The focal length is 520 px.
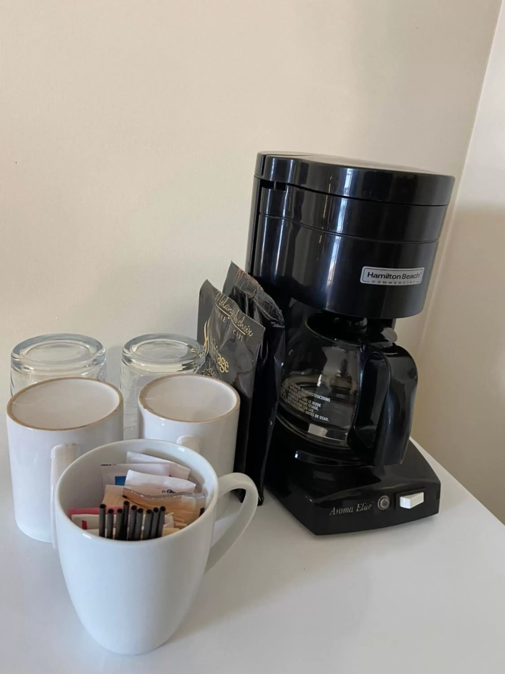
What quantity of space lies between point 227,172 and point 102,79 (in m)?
0.19

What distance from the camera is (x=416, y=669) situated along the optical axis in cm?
43

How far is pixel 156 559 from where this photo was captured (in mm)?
371

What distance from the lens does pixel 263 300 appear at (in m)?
0.58

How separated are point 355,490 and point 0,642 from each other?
0.36 m

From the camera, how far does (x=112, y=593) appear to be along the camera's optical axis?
0.38m

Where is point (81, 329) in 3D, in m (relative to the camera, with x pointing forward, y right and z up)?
(0.72, -0.24, 0.01)

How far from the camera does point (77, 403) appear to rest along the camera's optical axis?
557 millimetres

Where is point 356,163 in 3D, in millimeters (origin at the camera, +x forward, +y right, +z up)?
(556, 111, 186)

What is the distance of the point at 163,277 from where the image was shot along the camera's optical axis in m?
0.74

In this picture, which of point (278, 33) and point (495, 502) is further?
point (495, 502)

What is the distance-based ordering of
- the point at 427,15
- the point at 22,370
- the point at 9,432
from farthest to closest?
the point at 427,15, the point at 22,370, the point at 9,432

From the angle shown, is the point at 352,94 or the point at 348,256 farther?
the point at 352,94

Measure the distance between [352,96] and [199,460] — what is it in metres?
0.57

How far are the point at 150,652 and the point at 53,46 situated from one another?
0.63 m

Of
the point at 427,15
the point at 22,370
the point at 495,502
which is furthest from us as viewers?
the point at 495,502

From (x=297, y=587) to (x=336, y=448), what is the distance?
177mm

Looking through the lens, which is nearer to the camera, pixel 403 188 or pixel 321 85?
pixel 403 188

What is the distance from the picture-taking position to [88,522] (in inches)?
15.6

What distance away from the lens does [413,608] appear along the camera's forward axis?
1.61ft

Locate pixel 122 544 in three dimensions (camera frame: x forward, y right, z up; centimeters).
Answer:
(36, -9, -14)

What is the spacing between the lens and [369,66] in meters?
0.74

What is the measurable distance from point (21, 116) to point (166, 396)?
368mm
